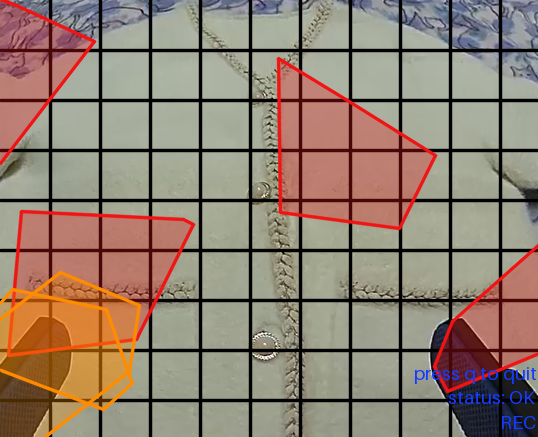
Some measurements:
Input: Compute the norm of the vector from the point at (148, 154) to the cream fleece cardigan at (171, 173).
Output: 3.4 cm
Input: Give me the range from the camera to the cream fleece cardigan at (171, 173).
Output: 39.2 cm
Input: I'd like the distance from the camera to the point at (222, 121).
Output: 42.9 cm
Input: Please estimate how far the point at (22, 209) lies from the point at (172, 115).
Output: 18.4 cm
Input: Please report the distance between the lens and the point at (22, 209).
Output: 37.1 cm
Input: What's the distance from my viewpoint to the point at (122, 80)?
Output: 45.8 cm
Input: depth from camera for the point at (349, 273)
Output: 33.7 cm
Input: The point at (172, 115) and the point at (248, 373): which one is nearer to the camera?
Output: the point at (248, 373)
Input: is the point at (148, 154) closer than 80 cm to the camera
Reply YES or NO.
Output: YES
